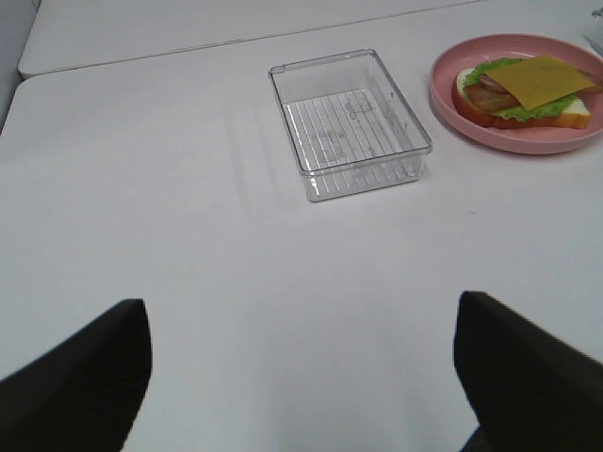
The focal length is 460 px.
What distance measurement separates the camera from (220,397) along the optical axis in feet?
1.157

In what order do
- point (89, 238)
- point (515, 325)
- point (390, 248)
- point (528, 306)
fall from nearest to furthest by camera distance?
point (515, 325)
point (528, 306)
point (390, 248)
point (89, 238)

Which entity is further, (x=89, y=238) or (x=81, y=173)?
(x=81, y=173)

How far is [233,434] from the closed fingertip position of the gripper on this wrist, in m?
0.256

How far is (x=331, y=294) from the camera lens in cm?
40.5

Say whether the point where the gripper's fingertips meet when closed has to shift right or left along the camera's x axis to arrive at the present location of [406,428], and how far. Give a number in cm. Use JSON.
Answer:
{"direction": "right", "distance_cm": 7.5}

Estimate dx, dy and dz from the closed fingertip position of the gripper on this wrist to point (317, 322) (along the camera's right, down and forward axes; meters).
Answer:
(0.014, 0.066, 0.268)

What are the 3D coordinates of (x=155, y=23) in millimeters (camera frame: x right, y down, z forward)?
(-231, -292, 750)

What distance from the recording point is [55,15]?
2.580ft

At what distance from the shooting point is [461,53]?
0.605m

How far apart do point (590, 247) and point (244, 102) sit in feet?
1.355

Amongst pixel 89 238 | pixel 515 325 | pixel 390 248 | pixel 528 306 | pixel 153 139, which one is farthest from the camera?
pixel 153 139

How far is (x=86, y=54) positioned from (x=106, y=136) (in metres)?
0.209

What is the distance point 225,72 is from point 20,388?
0.609 meters

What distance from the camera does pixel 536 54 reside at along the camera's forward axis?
23.58 inches

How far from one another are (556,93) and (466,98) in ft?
0.298

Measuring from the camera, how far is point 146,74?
2.143 ft

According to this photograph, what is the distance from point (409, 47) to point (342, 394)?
493mm

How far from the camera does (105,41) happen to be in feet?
2.359

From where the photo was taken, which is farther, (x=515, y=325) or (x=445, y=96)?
(x=445, y=96)

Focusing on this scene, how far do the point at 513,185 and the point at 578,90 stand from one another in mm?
138

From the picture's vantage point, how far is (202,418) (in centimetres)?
34.4

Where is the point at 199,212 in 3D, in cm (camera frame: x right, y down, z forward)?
(-10.4, 0.7, 47.8)

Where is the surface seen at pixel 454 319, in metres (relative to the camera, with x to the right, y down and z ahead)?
(0.127, 0.094, 0.383)

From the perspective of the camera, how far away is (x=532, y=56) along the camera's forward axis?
0.601 metres

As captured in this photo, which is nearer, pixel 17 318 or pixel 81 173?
pixel 17 318

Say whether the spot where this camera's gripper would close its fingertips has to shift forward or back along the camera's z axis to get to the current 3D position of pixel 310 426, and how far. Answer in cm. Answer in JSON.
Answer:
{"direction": "forward", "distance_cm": 21.5}
